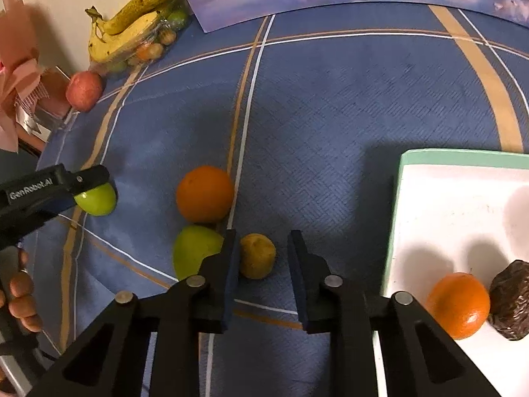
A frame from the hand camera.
- width of the tangerine near (205, 192) in scene: 3.7 centimetres
- dist the small tan fruit near (258, 253) to the green fruit near (196, 242): 3.5 centimetres
